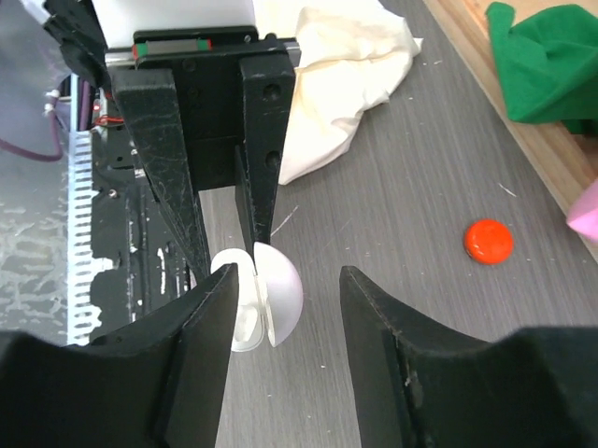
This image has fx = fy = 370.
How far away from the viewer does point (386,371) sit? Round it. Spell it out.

Eight centimetres

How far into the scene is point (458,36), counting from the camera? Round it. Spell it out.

Forty-six centimetres

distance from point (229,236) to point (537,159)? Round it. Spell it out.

Thirty-seven centimetres

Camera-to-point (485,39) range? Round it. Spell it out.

Forty-two centimetres

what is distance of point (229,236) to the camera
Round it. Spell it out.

Forty-one centimetres

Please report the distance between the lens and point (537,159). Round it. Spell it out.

Forty-two centimetres

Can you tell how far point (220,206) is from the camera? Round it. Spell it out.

Forty-two centimetres

